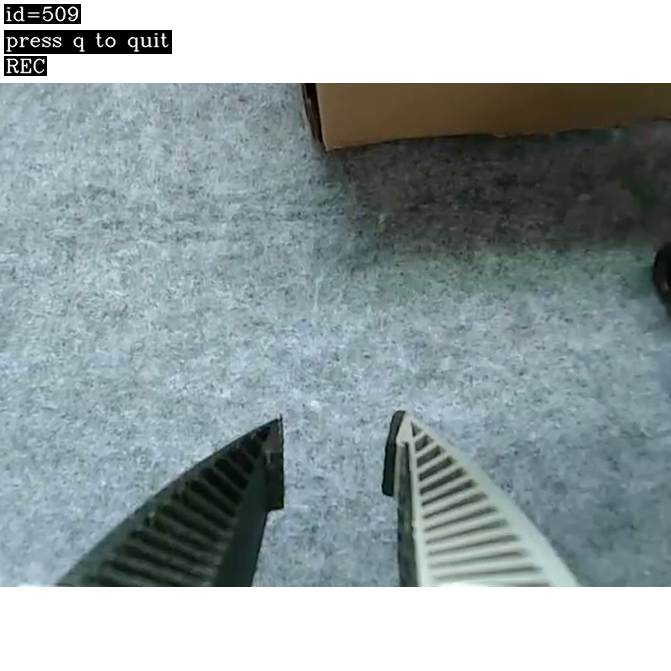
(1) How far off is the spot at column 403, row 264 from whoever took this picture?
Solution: 15.3 cm
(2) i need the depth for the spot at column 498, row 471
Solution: 14.5 cm
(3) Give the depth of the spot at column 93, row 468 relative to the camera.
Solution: 14.6 cm
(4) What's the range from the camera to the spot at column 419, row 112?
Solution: 14.0 cm
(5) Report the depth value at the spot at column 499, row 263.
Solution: 15.3 cm
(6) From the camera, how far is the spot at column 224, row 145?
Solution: 15.9 cm
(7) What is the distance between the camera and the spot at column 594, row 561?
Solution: 14.2 cm
